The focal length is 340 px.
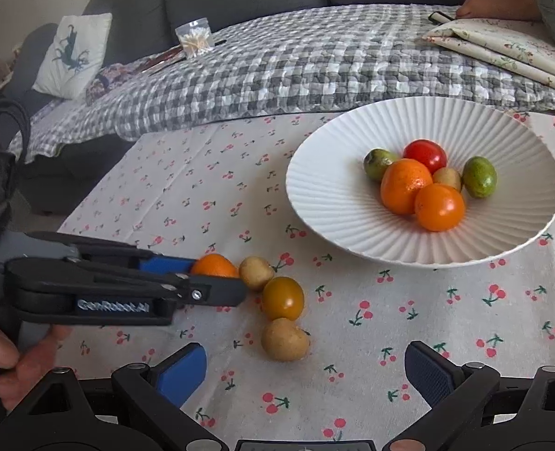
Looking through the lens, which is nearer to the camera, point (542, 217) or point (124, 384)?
point (124, 384)

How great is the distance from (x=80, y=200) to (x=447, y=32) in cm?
105.5

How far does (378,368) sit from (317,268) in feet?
0.30

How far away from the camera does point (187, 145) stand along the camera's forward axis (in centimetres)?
49.3

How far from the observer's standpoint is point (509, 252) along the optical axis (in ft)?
0.53

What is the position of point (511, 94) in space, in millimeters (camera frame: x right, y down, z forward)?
(254, -156, 305)

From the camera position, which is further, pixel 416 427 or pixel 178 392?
pixel 178 392

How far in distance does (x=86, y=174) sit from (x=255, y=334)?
31.27 inches

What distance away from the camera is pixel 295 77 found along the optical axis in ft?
1.44

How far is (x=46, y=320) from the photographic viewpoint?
124 millimetres

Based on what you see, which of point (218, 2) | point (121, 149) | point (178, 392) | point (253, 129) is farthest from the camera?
point (218, 2)

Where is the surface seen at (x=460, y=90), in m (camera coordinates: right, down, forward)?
(0.202, -0.159, 0.334)

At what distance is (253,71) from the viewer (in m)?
0.48

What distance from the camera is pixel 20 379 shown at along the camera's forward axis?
0.455 ft

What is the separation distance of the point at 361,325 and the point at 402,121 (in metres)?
0.21

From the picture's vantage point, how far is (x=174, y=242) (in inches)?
13.28

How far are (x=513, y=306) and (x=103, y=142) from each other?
75.9 centimetres

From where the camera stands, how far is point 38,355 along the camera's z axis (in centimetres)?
14.9

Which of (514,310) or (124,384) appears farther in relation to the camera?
(514,310)

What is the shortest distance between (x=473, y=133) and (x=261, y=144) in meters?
0.24

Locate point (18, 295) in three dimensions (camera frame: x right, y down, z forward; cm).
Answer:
(-11.3, 2.6, 11.7)

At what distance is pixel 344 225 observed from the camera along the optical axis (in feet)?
0.77

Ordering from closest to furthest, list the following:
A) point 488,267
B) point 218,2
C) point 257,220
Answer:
point 488,267 → point 257,220 → point 218,2
